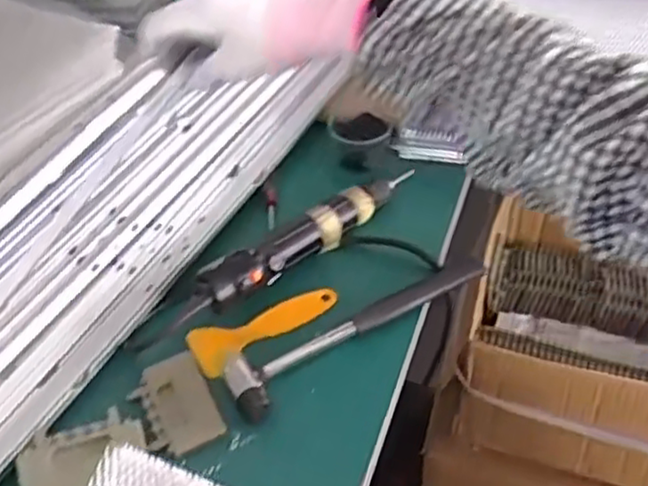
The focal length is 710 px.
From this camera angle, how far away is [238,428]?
544 mm

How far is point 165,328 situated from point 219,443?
108 millimetres

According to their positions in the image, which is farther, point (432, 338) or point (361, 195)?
point (432, 338)

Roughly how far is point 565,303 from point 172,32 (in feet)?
1.867

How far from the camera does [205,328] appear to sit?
0.610 meters

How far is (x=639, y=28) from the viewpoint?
2.419 ft

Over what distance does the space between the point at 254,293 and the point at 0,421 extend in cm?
21.7

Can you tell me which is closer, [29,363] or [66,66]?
[29,363]

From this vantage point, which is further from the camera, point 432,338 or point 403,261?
point 432,338

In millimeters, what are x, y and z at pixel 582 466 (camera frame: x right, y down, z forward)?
(271, 235, 731)

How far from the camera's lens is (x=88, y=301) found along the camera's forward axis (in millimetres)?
604

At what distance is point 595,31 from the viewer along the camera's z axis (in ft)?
2.498

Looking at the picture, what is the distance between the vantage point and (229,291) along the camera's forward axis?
58.7 centimetres

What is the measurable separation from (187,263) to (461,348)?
0.288 meters

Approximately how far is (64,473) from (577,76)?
0.440 metres

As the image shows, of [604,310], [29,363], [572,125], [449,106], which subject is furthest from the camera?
[604,310]

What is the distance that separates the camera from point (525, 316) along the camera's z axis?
858 mm

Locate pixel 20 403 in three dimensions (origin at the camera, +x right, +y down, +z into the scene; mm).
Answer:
(-232, 123, 552)

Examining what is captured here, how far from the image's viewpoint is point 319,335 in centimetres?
61.3

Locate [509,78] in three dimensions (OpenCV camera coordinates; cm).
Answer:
(11.2, -10.0, 42.4)

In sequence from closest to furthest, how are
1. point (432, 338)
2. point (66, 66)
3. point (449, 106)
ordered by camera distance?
point (449, 106) < point (66, 66) < point (432, 338)

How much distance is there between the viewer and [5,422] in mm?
542

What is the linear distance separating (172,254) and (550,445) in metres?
0.434
